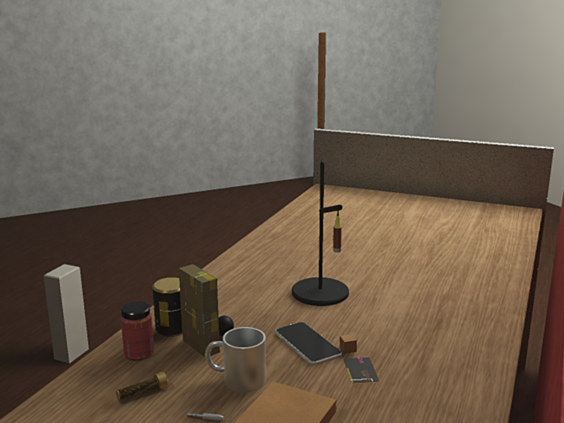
The vector from point [210, 325] to the mug located at [241, 361] has a length of 0.15 metres.
Relative to the camera, the card located at [361, 370] sits at a depth of 1.29 metres.
Measured from the camera, the mug located at [241, 361] is 1.20 metres away.
The jar located at [137, 330] lies at roughly 1.31 metres from the camera.
Of point [244, 389] and point [225, 292], the one nearer the lens is point [244, 389].
Ranking point [248, 350] and point [431, 301] by depth, the farther comes out as point [431, 301].
